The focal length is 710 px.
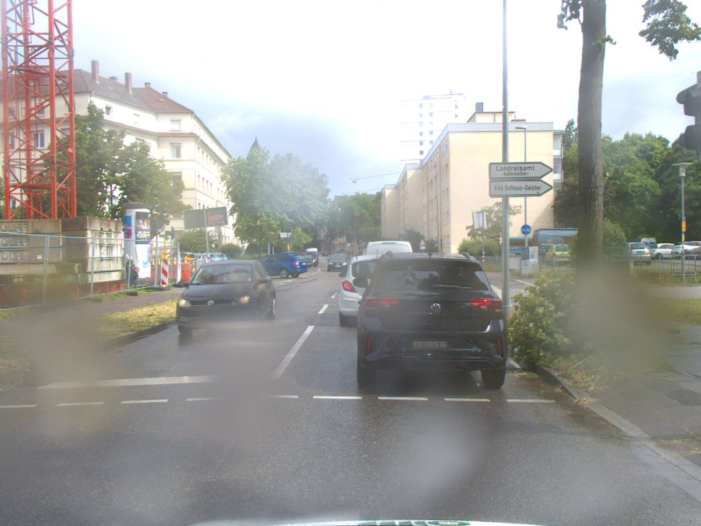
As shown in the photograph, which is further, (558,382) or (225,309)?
(225,309)

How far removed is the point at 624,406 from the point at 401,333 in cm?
243

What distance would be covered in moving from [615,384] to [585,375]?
1.81ft

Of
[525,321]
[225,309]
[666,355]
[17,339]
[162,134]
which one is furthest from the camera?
[162,134]

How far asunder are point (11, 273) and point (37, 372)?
1903 cm

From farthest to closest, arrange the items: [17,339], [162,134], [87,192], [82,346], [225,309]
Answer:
[162,134], [87,192], [225,309], [17,339], [82,346]

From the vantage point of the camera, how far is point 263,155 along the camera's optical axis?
6486cm

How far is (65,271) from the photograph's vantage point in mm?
27070

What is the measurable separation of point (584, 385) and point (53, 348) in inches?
322

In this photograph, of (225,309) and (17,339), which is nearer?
(17,339)

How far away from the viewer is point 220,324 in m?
14.7

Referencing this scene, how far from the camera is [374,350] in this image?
7.98m

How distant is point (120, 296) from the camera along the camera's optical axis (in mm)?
25662

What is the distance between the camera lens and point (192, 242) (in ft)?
207

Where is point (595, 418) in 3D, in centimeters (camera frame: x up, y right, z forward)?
(-197, 325, 928)

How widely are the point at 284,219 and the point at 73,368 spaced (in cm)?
5453

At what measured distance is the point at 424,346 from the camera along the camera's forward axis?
7847 millimetres

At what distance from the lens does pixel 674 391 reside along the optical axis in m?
7.23

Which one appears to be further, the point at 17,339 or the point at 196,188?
the point at 196,188

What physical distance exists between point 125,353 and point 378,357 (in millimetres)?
6142

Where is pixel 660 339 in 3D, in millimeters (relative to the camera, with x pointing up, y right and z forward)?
(-1142, 4875, 10967)

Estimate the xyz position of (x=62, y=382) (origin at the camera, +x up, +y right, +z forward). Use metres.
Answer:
(-1.50, -3.80, 9.50)

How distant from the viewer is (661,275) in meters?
29.5
